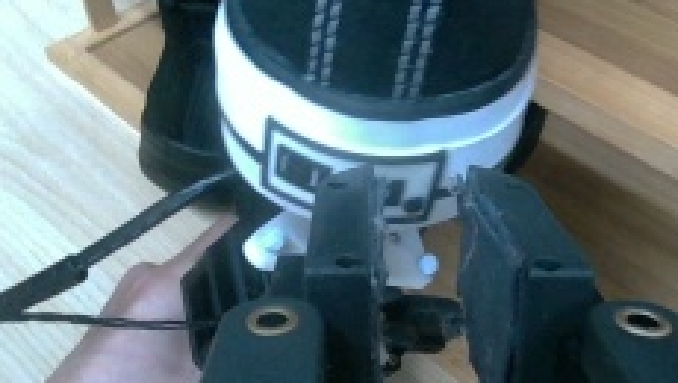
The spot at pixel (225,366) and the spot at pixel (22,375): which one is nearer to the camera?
The spot at pixel (225,366).
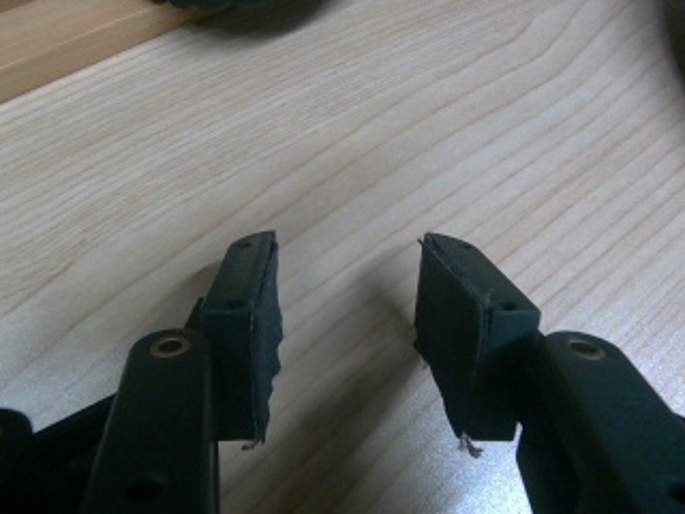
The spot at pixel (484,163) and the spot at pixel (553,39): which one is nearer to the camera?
The spot at pixel (484,163).
